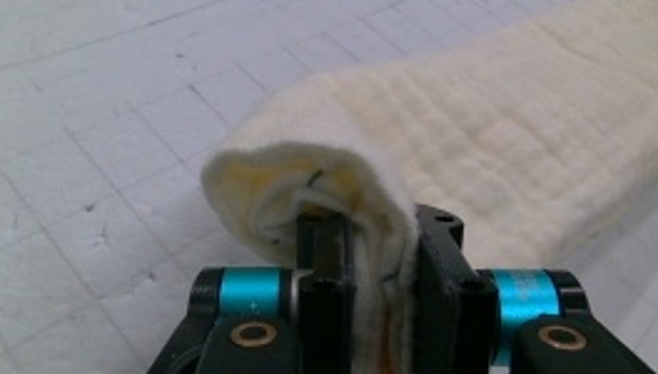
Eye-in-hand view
> Camera distance of point (392, 235) in centimetres? Roughly is fine. Answer in JSON.
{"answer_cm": 10}
> Camera distance of point (203, 103) in centimetres? Roughly is fine. Answer in JSON.
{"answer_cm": 17}
> Camera distance of point (424, 360) in centimetres? Roughly is fine. Answer in JSON.
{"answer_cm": 9}
> Camera distance of point (43, 345) in centimetres? Roughly is fine. Answer in JSON.
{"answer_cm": 11}
> Camera distance of point (529, 68) in centimetres? Roughly is fine. Answer in JSON.
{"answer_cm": 20}
> Camera distance of point (457, 46) in centimetres? Roughly is fine. Answer in JSON.
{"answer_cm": 22}
> the depth at point (76, 220) in centimetres? Roughly is fine. Answer in JSON.
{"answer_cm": 13}
